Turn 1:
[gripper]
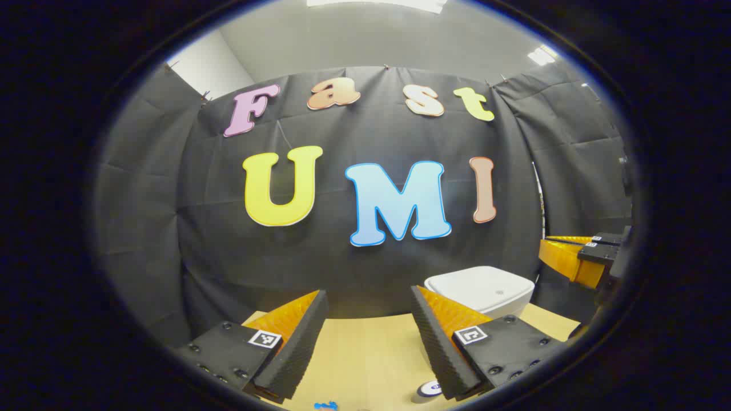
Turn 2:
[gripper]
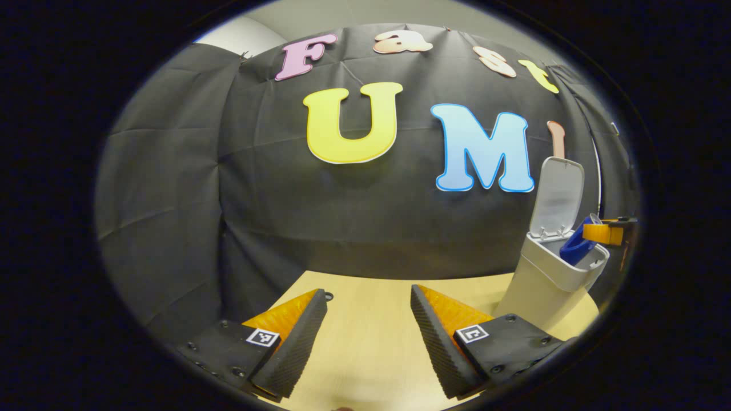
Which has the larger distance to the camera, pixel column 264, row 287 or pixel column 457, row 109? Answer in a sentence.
For pixel column 264, row 287 versus pixel column 457, row 109, the deeper object is pixel column 264, row 287.
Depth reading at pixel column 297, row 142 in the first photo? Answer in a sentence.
The camera is separated from pixel column 297, row 142 in the first photo by 67.1 cm.
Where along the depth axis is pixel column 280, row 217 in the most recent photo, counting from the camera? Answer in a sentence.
Along the camera's viewing axis, pixel column 280, row 217 in the most recent photo is 66.0 cm out.
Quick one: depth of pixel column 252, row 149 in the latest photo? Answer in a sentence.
Along the camera's viewing axis, pixel column 252, row 149 in the latest photo is 62.7 cm out.
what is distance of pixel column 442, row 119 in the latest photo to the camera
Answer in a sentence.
Relative to the camera, pixel column 442, row 119 in the latest photo sits at a depth of 48.8 cm.
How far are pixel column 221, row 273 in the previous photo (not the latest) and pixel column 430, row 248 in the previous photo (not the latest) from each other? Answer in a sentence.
The segment joining pixel column 221, row 273 in the previous photo (not the latest) and pixel column 430, row 248 in the previous photo (not the latest) has a length of 94.0 cm.
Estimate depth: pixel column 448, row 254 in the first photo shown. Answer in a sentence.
The camera sees pixel column 448, row 254 in the first photo shown at a depth of 64.9 cm.
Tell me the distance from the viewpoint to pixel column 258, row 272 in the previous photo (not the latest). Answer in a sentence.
The distance from the camera to pixel column 258, row 272 in the previous photo (not the latest) is 62.1 cm.
